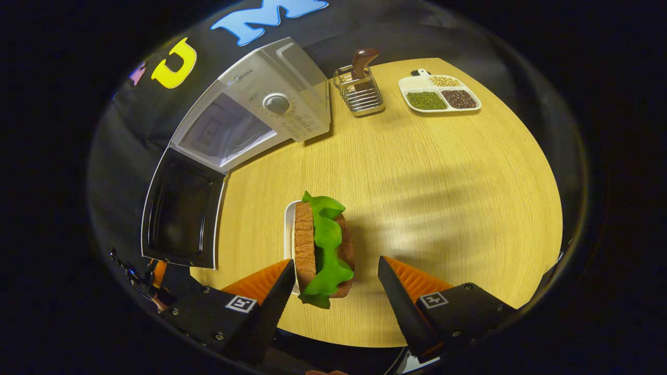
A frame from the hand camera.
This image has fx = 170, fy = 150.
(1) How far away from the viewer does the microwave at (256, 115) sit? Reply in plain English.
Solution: About 27.7 cm.
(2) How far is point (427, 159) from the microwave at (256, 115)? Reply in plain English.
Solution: My estimate is 32.2 cm.
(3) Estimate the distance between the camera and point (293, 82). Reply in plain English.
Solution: That's 20.3 cm.
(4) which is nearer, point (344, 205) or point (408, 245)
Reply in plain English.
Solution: Point (408, 245) is in front.
